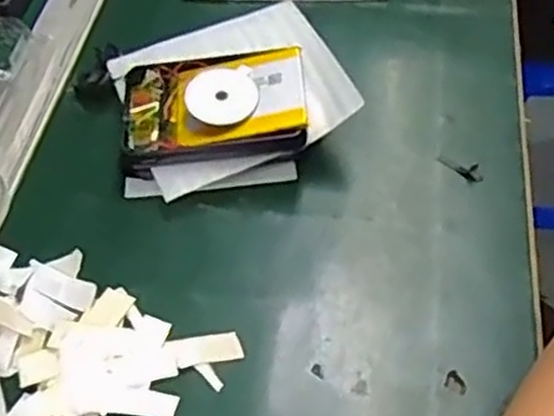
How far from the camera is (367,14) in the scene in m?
0.54

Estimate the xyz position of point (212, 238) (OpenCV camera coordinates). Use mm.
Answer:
(-36, 17, 418)

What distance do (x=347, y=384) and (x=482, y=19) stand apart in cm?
30.0

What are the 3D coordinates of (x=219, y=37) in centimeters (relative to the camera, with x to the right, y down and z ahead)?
(-3.7, -10.9, 48.1)

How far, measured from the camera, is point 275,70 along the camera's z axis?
43.8cm

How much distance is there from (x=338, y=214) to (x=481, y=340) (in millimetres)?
105

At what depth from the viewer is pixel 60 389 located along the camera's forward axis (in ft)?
1.17

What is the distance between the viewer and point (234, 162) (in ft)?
1.40

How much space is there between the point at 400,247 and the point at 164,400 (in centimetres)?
15.2

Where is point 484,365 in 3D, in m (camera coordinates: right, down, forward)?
(0.104, 0.079, 0.369)

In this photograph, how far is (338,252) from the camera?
41.0cm

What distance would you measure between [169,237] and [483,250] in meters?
0.17

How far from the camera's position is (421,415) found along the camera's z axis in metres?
0.35

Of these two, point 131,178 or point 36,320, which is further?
point 131,178

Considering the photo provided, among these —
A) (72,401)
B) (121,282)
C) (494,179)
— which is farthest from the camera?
(494,179)

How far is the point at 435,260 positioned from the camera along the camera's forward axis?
0.41m

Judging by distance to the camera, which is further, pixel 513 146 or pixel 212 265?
pixel 513 146

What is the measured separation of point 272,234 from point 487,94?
0.590 feet

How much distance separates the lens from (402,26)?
1.749 ft

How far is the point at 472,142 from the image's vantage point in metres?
0.46

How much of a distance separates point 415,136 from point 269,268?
132mm

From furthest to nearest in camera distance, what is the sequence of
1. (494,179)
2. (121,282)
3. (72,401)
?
1. (494,179)
2. (121,282)
3. (72,401)
